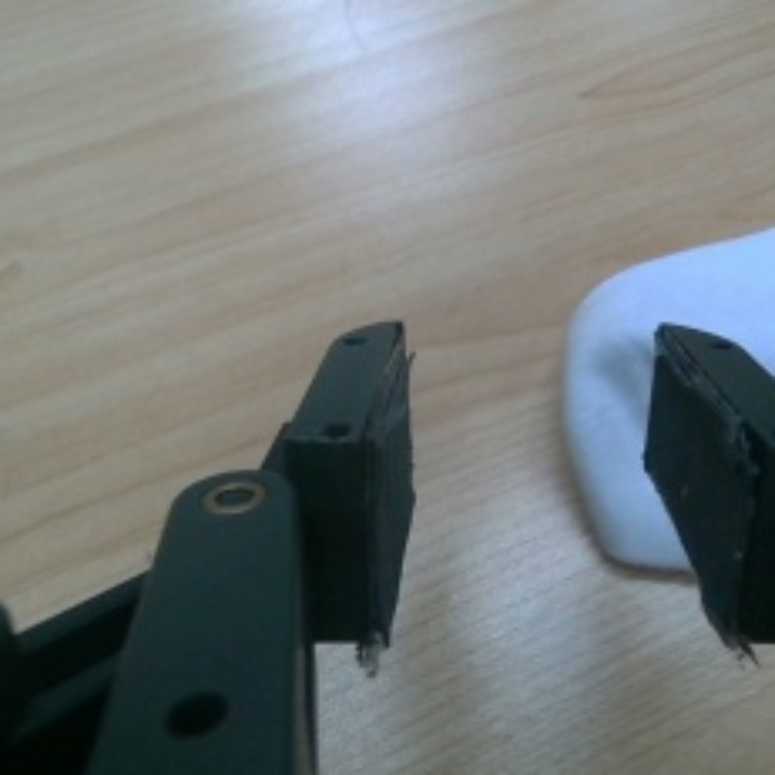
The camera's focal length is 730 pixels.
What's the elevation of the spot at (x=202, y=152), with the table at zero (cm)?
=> Approximately 0.0 cm
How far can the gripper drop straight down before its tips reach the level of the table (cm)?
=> Approximately 4.2 cm
